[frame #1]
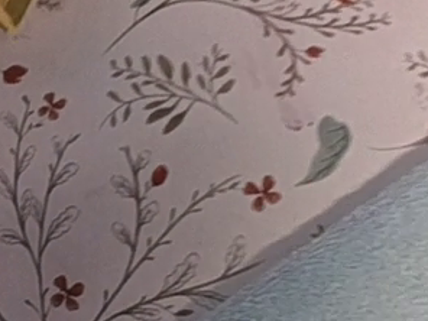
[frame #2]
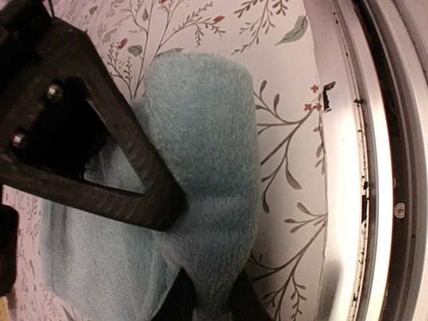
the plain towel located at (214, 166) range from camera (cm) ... 8
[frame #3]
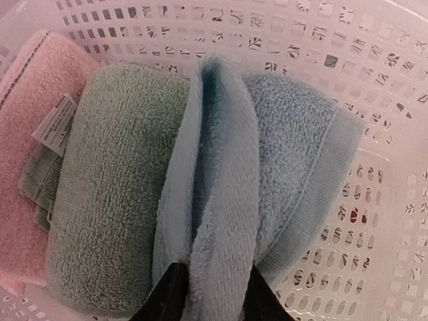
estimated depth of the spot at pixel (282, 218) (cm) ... 9
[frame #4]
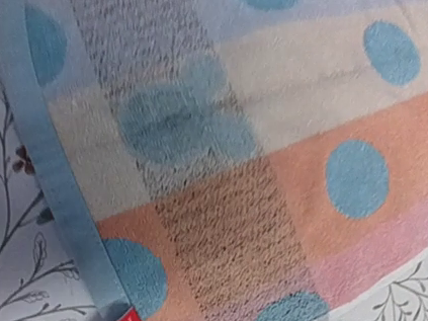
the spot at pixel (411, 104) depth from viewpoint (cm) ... 20
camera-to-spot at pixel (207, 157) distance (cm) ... 16
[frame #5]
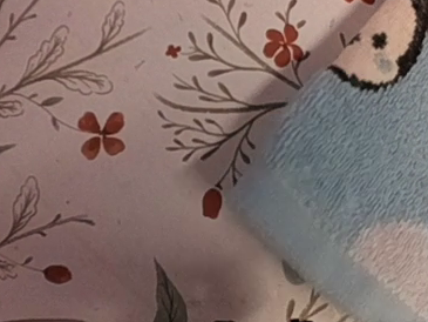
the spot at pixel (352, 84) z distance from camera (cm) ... 11
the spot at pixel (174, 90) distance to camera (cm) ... 11
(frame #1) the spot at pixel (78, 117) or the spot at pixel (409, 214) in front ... spot at pixel (409, 214)
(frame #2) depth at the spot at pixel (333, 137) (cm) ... 10
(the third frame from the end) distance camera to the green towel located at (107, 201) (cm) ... 9
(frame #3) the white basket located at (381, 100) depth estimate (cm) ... 10
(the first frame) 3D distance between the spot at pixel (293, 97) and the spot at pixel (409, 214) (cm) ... 6
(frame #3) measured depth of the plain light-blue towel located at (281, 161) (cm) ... 9
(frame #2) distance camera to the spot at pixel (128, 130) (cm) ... 8
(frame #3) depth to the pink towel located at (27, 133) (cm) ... 10
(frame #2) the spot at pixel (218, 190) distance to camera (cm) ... 8
